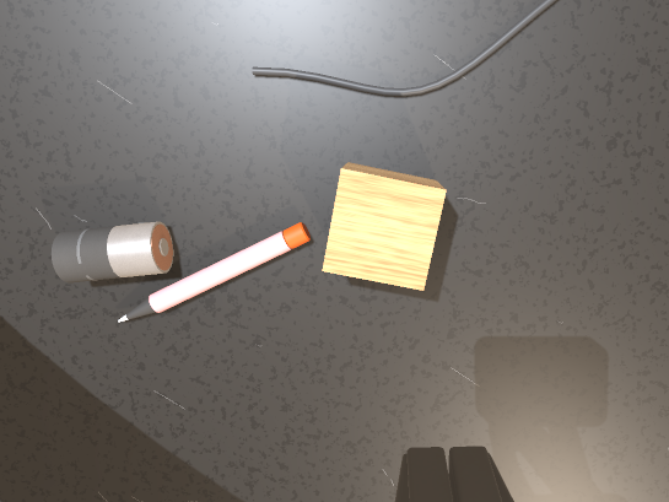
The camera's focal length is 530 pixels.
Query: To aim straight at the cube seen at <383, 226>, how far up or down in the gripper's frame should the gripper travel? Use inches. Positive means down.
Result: -0.7
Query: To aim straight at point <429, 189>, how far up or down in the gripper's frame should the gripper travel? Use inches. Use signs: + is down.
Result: -1.5
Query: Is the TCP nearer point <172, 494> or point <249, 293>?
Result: point <249, 293>
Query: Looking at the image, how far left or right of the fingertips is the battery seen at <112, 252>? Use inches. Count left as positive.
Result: 7.0
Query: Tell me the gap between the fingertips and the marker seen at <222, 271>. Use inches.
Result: 10.7
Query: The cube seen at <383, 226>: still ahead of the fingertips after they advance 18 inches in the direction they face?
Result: no
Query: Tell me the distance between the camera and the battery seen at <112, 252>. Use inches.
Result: 12.7
